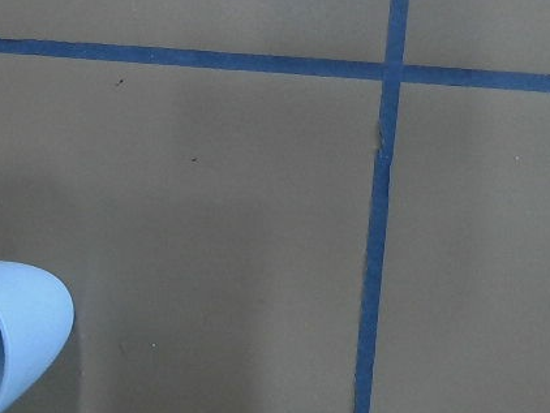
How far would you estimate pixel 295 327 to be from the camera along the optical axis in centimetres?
34.7

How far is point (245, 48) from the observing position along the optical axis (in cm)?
34.6

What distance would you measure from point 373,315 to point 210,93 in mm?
158

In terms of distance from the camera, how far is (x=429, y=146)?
0.342 meters

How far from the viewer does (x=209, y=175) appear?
0.348m

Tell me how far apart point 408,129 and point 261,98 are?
85mm

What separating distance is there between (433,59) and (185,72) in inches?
5.56

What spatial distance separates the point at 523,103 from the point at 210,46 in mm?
179

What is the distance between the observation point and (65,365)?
0.354m

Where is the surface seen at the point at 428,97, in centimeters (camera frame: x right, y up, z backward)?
(8.6, 6.2, -34.2)

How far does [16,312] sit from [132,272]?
3.49 inches

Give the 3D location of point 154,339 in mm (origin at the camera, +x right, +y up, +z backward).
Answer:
(-70, -77, -351)

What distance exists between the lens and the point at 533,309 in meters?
0.341

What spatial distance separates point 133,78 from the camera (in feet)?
1.146

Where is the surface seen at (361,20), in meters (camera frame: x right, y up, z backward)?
(0.049, 0.106, -0.343)

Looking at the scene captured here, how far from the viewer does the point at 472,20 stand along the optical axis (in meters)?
0.340

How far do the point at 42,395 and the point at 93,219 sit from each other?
109 mm

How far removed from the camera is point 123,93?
1.147 ft
